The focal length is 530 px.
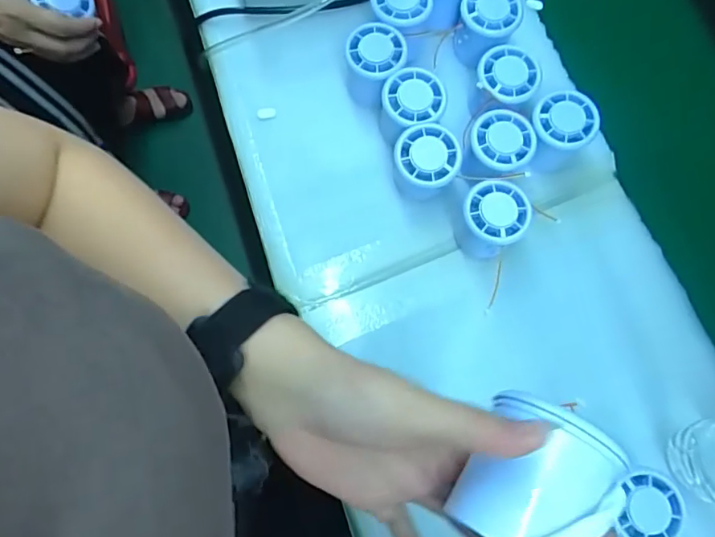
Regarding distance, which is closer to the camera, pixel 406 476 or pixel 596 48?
pixel 406 476

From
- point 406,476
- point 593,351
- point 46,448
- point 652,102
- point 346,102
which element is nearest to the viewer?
point 46,448

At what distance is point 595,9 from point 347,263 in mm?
1686

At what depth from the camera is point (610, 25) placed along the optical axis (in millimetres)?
1755

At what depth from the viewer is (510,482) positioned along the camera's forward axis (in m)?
0.191

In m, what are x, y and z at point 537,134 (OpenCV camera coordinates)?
(0.157, -0.117, 0.460)

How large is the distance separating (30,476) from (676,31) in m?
2.003

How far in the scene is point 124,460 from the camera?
15.7cm

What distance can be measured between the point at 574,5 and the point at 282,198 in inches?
64.38

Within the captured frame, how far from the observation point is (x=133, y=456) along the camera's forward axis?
0.524 ft

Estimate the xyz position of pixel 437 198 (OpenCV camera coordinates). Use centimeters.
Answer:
(7.5, -6.6, 49.3)

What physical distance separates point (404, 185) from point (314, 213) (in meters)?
0.088

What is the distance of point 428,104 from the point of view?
1.510 feet

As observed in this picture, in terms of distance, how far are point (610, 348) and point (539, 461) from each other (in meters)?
0.305

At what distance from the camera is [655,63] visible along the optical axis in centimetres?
174.4

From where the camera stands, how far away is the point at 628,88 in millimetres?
1858

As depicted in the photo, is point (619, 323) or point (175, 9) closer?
point (619, 323)

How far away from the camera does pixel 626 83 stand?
6.074 ft

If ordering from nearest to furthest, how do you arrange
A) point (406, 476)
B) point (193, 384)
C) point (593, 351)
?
point (193, 384)
point (406, 476)
point (593, 351)

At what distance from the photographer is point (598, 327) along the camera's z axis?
17.90 inches

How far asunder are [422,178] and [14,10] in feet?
1.377

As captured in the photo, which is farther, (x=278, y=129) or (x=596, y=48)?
(x=596, y=48)

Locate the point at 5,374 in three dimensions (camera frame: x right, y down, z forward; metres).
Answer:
(-0.093, 0.028, 0.139)
